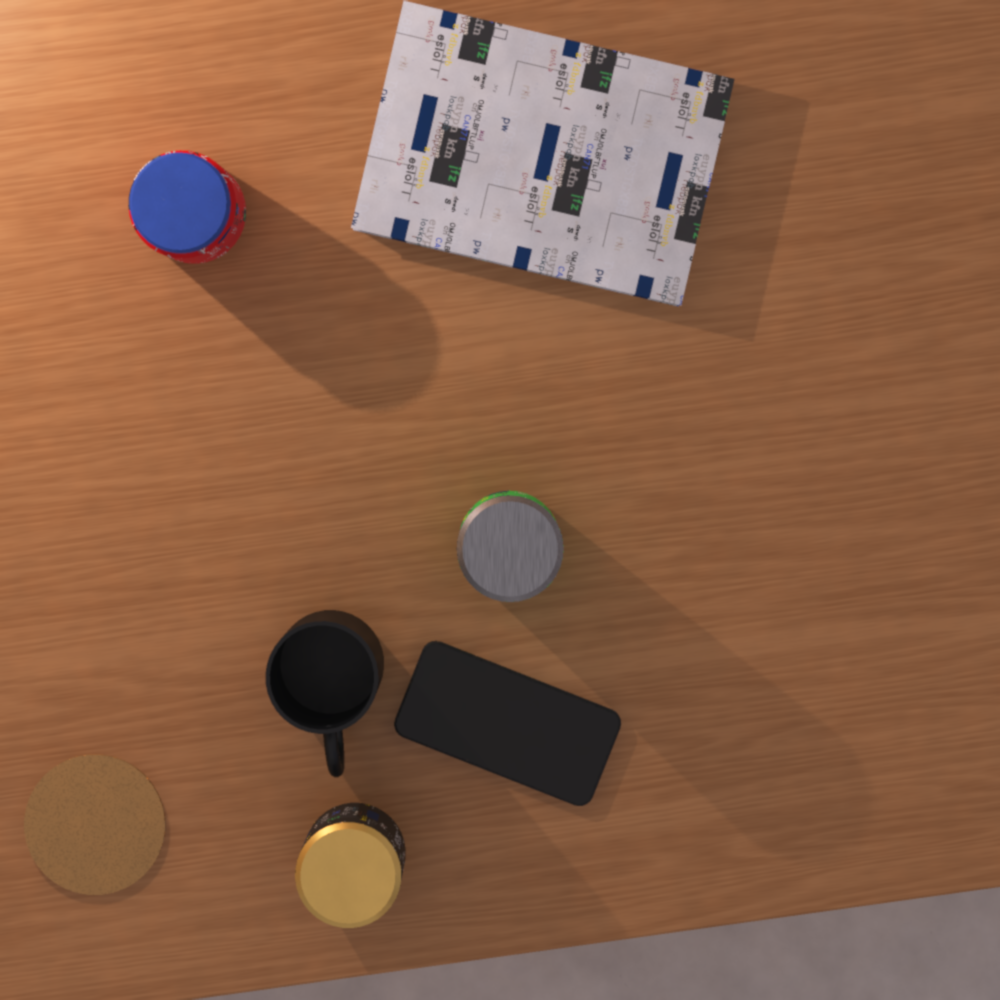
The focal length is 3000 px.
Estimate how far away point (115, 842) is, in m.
2.191
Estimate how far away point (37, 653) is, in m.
2.190
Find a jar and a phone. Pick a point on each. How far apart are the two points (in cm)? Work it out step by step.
Jar: pixel (187, 207), depth ≈ 206.9 cm
Phone: pixel (507, 723), depth ≈ 218.4 cm
Offset in the image plane ≈ 42.6 cm
Depth offset = 218.4 − 206.9 = 11.5 cm
Straight-line distance = √(offset in the image plane² + depth offset²) = √(42.6² + 11.5²) = 44.1 cm
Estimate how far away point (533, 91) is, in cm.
214.7
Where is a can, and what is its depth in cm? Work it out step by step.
Position in the image: (509, 546)
Edge pixels: (510, 491), (510, 601)
Size in pixels = 601 − 491 = 110 px
Real size ≈ 7.6 cm
Distance = focal length × real size ÷ size in pixels = 3000 × 7.6 ÷ 110 = 207.3 cm
